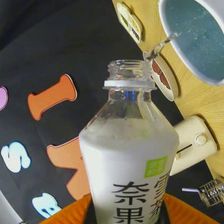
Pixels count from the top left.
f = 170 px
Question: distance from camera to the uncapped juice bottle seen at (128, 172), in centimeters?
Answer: Approximately 8.2 cm.

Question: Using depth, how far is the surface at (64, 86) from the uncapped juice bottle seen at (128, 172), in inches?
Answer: Around 31.4 in.

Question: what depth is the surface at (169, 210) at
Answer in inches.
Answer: It's roughly 3.9 in from the lens.

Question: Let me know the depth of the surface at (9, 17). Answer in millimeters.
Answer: I'd estimate 914 mm.

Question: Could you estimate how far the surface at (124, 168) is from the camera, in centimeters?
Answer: I'd estimate 8.2 cm.

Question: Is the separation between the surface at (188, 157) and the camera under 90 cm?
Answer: Yes

